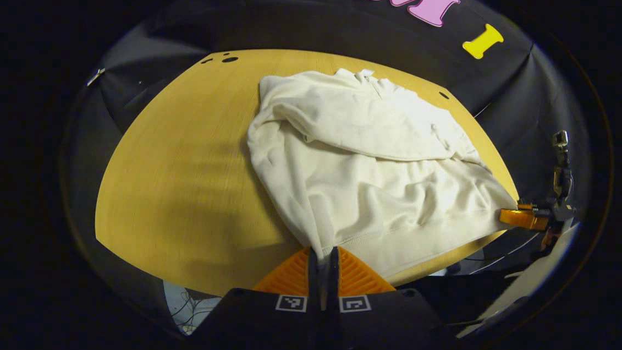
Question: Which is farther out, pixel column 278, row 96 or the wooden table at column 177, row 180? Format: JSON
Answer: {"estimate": "pixel column 278, row 96"}

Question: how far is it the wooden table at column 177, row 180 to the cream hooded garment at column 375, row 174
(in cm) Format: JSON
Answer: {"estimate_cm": 27.2}

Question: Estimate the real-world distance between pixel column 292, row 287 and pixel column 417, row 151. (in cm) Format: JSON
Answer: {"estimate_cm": 27.0}

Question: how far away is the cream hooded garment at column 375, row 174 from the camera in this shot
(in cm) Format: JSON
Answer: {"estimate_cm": 22.0}

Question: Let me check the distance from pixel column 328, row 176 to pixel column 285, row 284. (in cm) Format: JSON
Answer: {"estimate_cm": 15.0}

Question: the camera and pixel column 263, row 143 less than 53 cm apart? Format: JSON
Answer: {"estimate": true}

